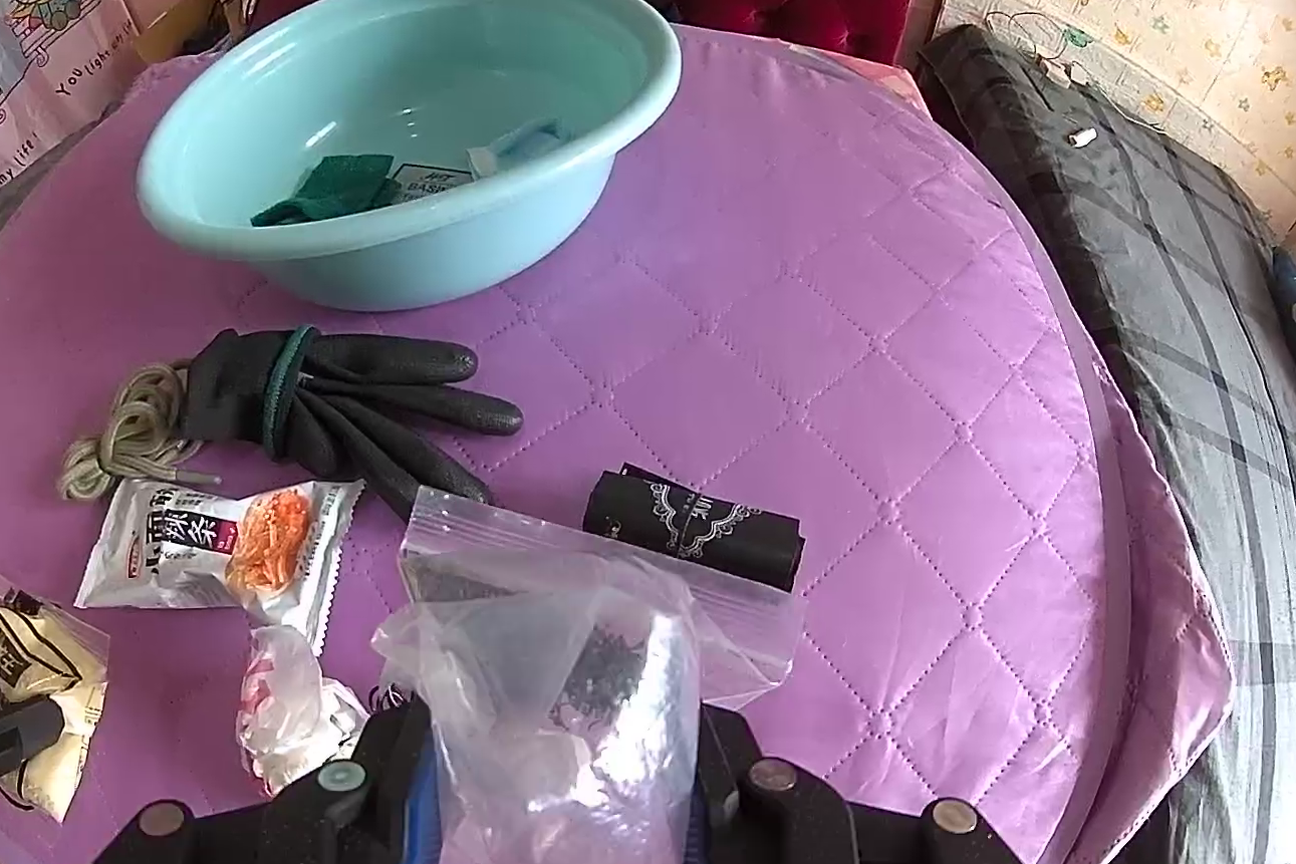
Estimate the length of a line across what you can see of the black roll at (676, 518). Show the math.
Physical size ≈ 7.8 cm
Edge pixels: (591, 493), (800, 556)
Size in pixels = √((800 - 591)² + (556 - 493)²) = 218 px
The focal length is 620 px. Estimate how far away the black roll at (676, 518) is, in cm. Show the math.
Distance from the camera = focal length · physical size / size in pixels = 620 · 7.8 / 218 = 22.2 cm
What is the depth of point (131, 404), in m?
0.232
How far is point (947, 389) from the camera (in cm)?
24.8
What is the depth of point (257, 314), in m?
0.298
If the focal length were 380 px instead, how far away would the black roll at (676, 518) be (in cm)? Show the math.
Distance from the camera = focal length · physical size / size in pixels = 380 · 7.8 / 218 = 13.6 cm
